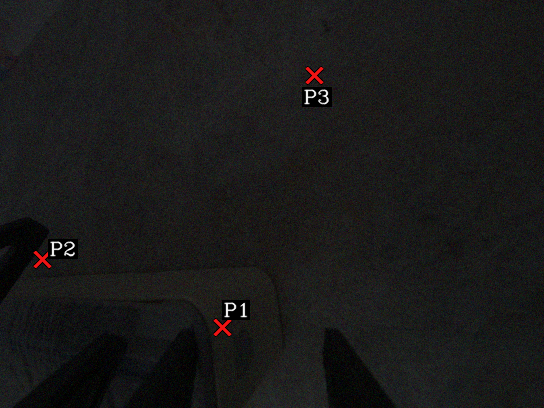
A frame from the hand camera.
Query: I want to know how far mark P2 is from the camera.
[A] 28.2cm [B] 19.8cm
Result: [A] 28.2cm
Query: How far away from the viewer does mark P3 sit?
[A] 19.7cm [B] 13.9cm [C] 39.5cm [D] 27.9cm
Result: [B] 13.9cm
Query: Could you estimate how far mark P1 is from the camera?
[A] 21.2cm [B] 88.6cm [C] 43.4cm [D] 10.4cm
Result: [D] 10.4cm
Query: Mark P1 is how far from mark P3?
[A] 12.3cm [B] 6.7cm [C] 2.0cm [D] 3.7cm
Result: [A] 12.3cm
